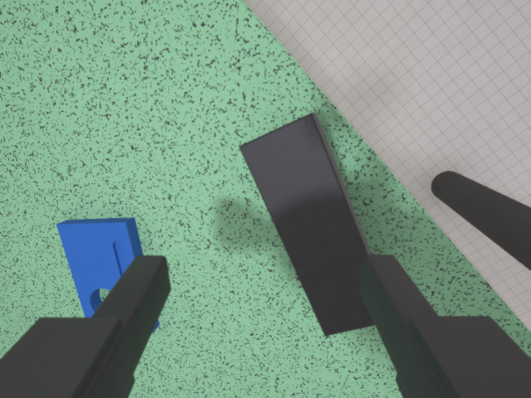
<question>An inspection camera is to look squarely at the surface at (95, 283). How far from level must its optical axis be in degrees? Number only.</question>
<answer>90</answer>
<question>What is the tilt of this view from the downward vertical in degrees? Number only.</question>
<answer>20</answer>
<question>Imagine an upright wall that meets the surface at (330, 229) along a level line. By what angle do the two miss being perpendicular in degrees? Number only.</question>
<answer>0</answer>
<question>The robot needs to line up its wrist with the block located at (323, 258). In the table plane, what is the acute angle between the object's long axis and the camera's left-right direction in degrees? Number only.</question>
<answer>66</answer>
